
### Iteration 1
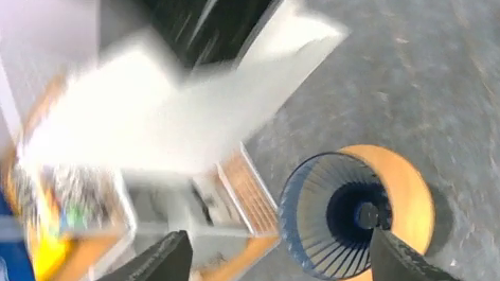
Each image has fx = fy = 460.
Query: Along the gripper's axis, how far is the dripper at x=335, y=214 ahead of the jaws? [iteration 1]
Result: about 15 centimeters
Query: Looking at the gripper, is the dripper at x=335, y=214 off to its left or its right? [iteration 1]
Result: right

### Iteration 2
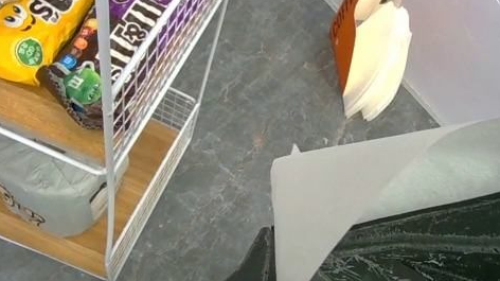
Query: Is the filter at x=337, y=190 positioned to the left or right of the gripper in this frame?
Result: right
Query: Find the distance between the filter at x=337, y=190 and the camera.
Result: about 11 centimeters
